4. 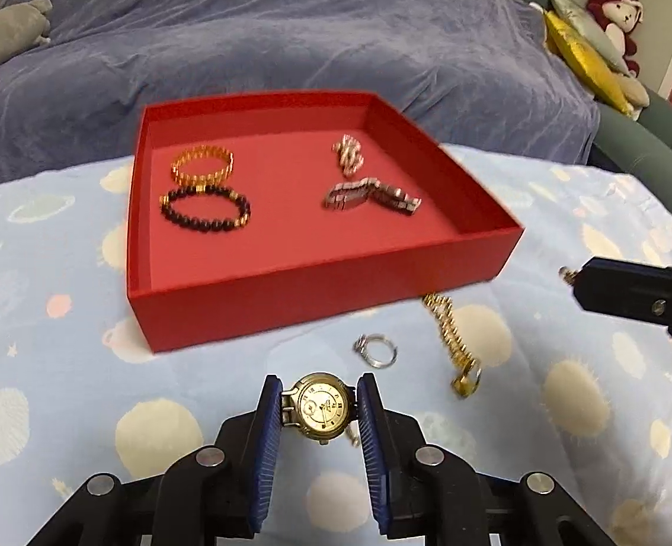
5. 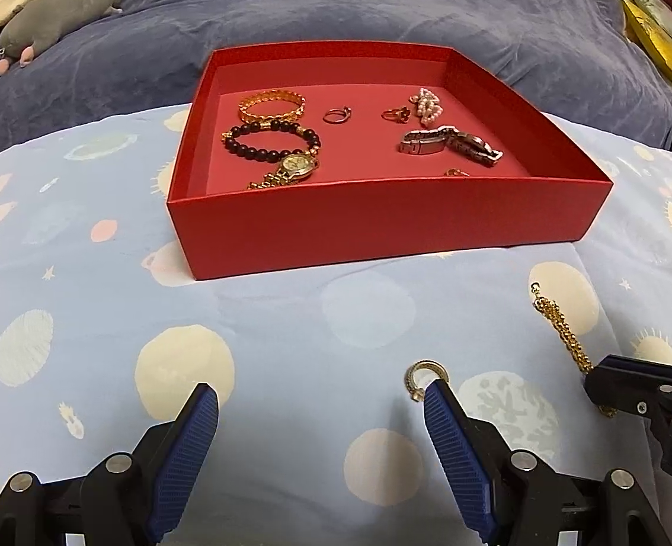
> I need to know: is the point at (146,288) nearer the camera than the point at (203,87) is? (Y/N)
Y
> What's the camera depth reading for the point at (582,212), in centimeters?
18.7
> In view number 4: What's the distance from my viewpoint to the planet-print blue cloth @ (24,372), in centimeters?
15.1
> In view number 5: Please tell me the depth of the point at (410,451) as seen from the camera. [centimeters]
12.6
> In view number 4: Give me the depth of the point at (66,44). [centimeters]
64.1
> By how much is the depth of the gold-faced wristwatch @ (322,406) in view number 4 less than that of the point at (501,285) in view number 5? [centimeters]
6.2
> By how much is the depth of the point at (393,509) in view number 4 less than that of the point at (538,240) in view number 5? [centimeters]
13.5
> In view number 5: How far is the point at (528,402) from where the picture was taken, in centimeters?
13.9
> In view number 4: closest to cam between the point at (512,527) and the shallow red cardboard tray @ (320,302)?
point at (512,527)
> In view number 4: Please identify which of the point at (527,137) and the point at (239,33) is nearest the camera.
point at (239,33)
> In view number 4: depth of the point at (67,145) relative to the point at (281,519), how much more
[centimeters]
48.3
